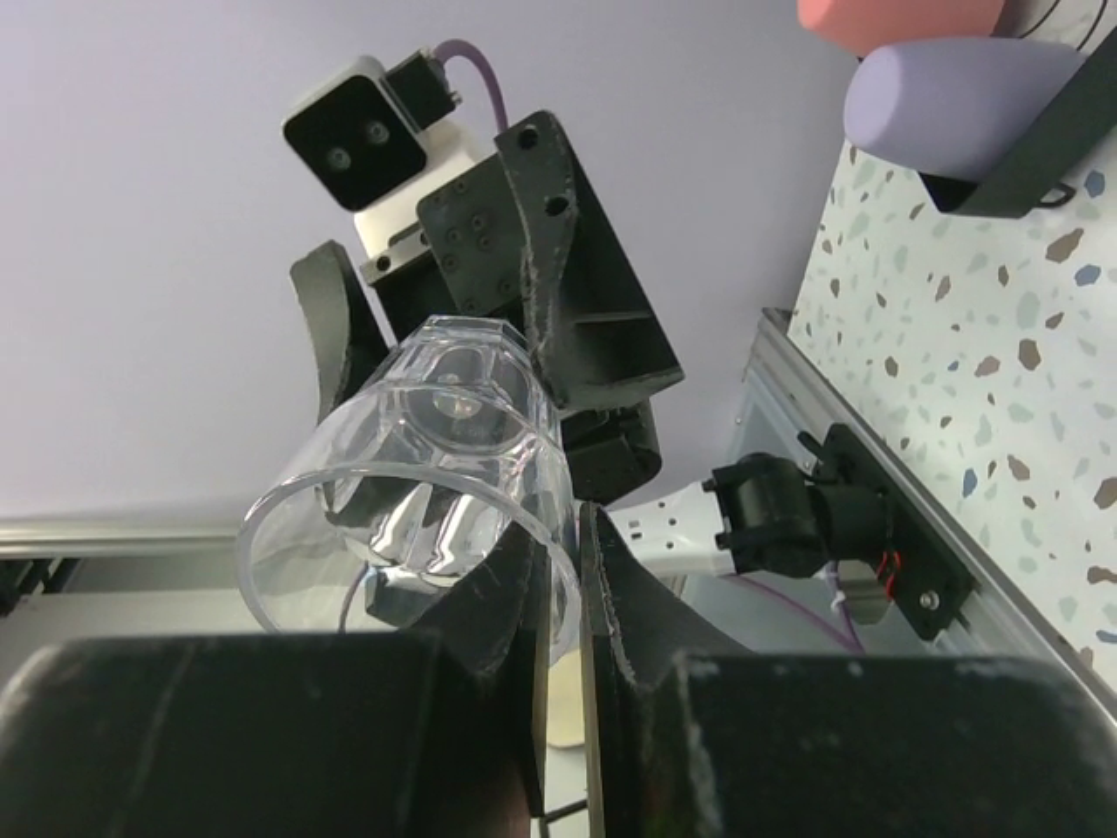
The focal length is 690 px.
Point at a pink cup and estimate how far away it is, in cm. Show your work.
Position in the image: (882, 27)
Edge pixels: (807, 28), (993, 28)
Size in the image = 993 - 807 = 186 px
Real size ≈ 11.3 cm
Distance from the camera = focal length * real size / size in the image = 690 * 11.3 / 186 = 41.9 cm
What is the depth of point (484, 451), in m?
0.13
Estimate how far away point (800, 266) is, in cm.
74.9
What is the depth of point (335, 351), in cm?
21.7
